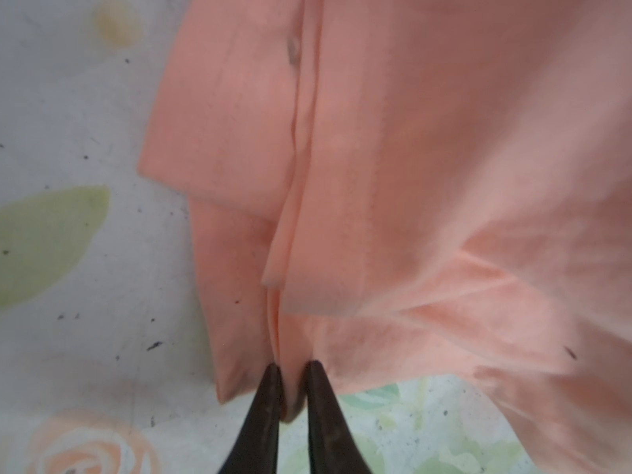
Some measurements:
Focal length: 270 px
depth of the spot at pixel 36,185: 2.8 inches.
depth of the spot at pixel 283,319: 3.7 inches.
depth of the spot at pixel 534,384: 4.6 inches.
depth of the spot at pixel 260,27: 3.0 inches.
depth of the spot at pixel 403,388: 4.9 inches.
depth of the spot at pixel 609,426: 4.2 inches.
